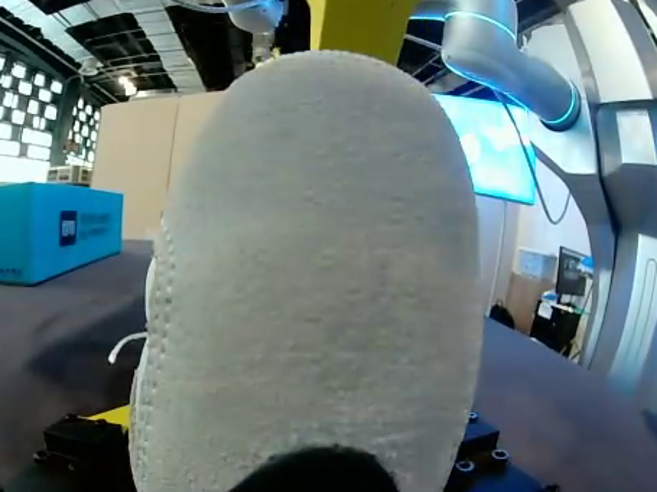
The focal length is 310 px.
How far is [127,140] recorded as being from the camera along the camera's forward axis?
2.107 metres

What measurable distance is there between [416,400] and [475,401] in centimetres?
17.3

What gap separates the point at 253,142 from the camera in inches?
1.86

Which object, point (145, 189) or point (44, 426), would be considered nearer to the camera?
point (44, 426)

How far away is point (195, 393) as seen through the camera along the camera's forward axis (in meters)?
0.040

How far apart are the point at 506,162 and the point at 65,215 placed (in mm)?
2082

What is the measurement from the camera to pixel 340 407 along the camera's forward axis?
42mm

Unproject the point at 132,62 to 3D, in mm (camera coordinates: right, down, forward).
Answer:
(-3708, -3997, 4487)

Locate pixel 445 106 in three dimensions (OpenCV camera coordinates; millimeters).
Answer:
(802, -935, 1778)

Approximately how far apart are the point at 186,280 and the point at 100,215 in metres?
0.596

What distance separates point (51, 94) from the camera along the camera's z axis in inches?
154.32

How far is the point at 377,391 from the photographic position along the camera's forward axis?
4.4 cm

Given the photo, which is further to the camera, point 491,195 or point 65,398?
point 491,195

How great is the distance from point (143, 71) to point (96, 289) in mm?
6997

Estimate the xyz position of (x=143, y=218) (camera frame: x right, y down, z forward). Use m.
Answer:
(-1.496, -0.269, 2.178)

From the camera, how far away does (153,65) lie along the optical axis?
189.79 inches

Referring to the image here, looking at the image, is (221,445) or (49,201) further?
(49,201)

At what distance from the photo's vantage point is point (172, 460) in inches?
1.47

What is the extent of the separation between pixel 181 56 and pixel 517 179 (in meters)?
5.621

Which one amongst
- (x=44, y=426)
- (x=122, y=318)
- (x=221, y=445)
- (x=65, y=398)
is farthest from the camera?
(x=122, y=318)

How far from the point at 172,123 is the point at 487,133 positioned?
2.334 metres

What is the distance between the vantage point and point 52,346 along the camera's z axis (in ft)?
0.471

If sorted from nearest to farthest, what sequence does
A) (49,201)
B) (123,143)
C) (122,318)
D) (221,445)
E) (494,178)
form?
(221,445)
(122,318)
(49,201)
(494,178)
(123,143)
